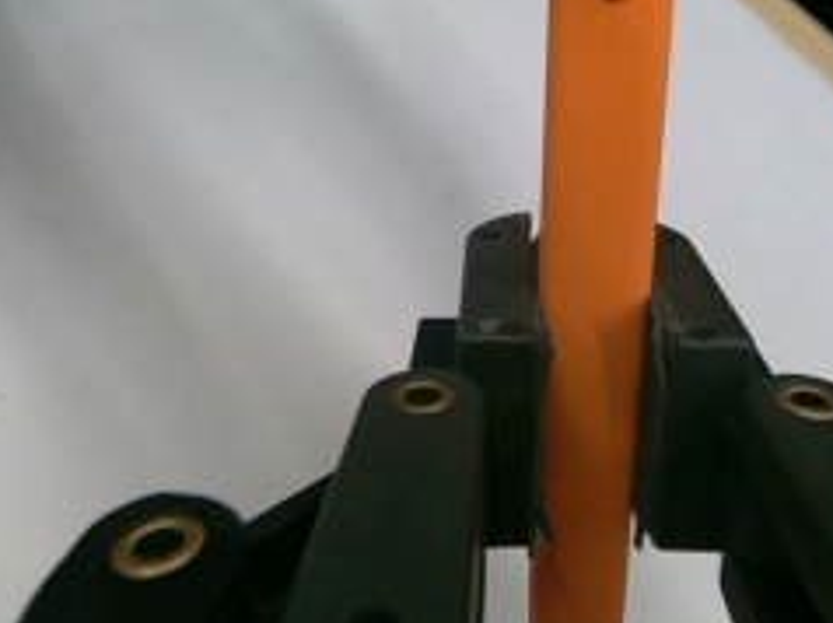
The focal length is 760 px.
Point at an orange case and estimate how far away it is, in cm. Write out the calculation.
Pixel: (603, 134)
Opposite edges: (543, 218), (655, 221)
Size in the image = sqrt((655 - 543)^2 + (221 - 218)^2) = 112 px
Physical size ≈ 1.2 cm
Distance from the camera = focal length * physical size / size in the image = 760 * 1.2 / 112 = 8.1 cm
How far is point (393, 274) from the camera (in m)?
0.210
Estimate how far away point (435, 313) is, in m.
0.207
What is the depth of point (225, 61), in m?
0.238
